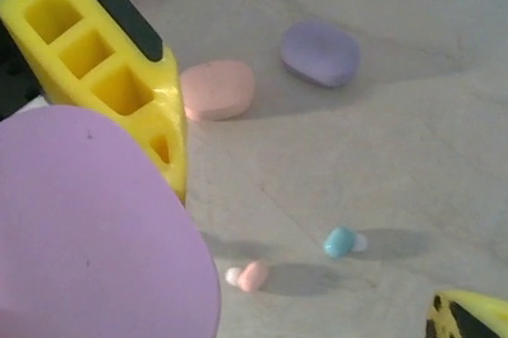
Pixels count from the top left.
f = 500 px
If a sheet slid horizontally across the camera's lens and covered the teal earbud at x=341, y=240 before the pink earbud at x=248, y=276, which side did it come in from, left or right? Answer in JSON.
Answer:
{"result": "right"}
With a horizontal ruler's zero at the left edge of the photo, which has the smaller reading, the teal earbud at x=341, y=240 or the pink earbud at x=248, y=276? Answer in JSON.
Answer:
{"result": "the pink earbud"}
